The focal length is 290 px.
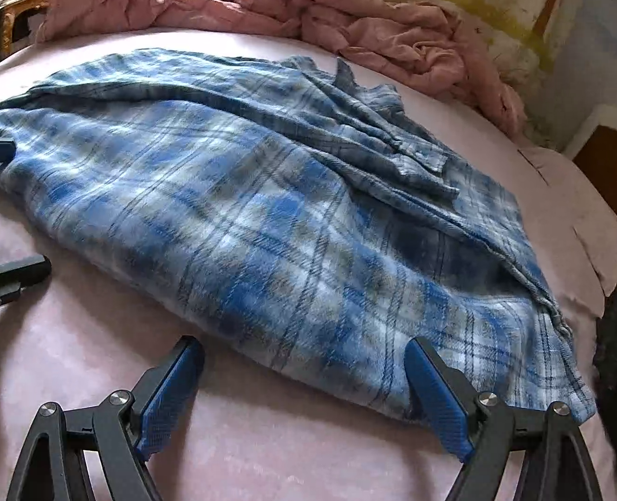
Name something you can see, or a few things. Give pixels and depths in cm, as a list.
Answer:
- plaid shirt [257, 207]: 12.7 cm
- bed [257, 458]: 8.2 cm

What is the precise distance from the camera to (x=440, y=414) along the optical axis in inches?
2.87

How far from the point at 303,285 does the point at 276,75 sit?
0.284 metres

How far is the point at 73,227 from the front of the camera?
0.332ft

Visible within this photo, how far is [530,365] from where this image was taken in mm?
121

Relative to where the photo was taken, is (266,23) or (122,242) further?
(266,23)

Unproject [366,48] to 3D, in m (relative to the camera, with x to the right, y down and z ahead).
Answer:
(0.136, -0.466, 0.531)

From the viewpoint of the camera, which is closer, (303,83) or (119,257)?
(119,257)

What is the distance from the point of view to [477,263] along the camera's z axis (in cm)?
17.0

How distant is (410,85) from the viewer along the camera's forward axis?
20.68 inches

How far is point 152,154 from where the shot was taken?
14.0cm

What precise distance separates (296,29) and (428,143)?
53.3 centimetres

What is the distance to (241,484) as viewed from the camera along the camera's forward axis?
74 mm

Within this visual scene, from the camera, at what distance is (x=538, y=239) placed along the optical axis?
28.3 centimetres

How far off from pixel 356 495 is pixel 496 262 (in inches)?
6.48

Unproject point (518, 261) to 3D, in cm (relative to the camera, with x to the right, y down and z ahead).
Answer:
(15.1, 0.6, 16.4)

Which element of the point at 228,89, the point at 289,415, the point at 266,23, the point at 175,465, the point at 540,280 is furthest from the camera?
the point at 266,23

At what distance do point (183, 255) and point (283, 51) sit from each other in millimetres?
537
